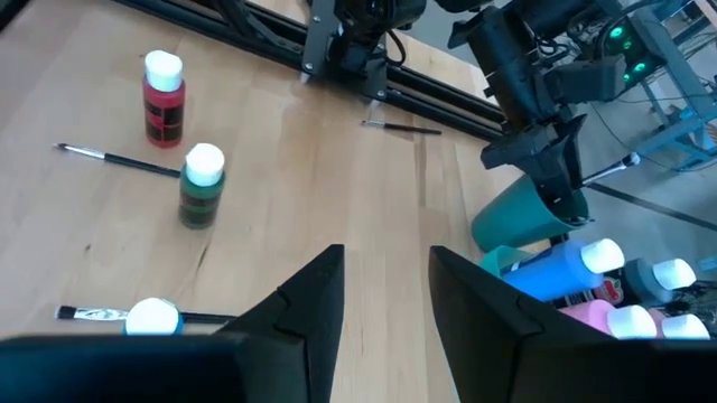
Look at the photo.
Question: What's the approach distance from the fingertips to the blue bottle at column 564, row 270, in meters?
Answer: 0.199 meters.

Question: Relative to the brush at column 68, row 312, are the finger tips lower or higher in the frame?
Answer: Higher.

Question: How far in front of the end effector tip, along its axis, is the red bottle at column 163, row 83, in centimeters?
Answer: 21.9 centimeters.

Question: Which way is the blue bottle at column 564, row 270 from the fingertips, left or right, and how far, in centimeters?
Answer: Right 18.4 centimeters.

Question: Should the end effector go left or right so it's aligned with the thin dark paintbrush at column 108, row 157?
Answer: Left.

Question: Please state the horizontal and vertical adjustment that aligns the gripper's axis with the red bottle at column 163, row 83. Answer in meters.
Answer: Left 0.172 meters, up 0.040 meters.

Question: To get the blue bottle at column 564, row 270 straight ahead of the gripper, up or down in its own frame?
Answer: Down.

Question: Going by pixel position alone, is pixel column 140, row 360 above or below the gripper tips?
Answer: Below.

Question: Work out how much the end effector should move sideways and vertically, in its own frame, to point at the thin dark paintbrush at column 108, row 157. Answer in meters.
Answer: Left 0.243 meters, down 0.026 meters.

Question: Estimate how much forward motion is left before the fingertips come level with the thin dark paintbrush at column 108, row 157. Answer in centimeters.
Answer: 23.2 centimeters.

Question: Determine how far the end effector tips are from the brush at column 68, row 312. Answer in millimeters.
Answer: 287 millimeters.

